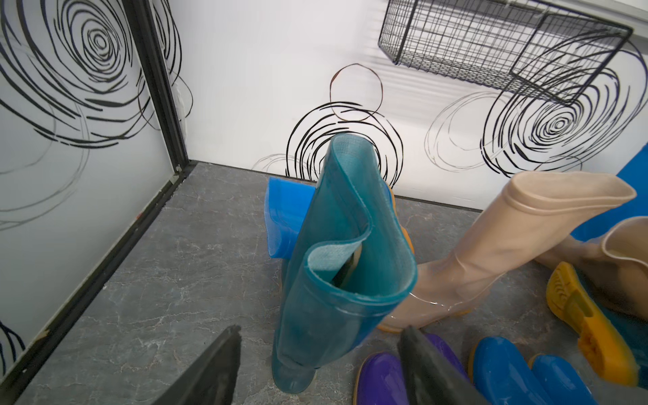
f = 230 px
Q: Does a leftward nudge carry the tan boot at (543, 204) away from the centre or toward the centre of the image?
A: Toward the centre
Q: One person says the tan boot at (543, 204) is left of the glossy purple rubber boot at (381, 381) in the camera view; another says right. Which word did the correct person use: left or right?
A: Right
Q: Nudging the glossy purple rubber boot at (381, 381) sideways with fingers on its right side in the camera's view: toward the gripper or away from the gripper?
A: Toward the gripper
